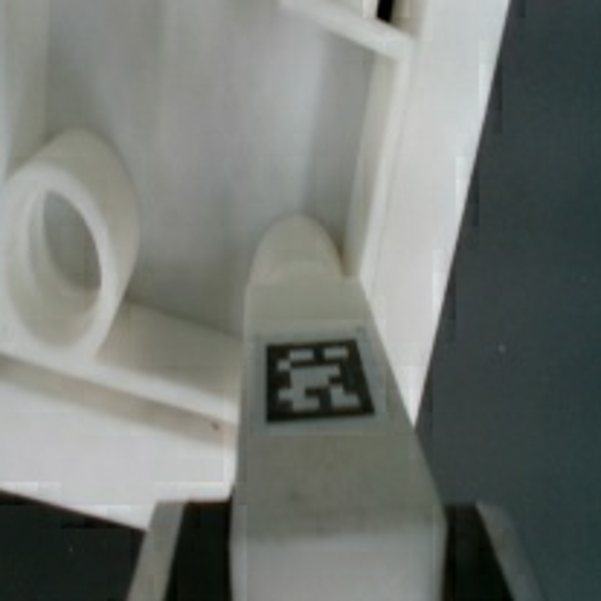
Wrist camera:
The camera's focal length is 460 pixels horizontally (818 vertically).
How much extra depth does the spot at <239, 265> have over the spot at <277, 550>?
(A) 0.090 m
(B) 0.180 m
A
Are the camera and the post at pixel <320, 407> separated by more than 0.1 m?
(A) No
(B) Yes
A
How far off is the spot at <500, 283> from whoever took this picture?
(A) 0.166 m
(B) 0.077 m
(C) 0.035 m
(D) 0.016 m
A
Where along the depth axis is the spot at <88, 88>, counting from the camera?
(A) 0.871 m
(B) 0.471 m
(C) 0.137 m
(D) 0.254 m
C
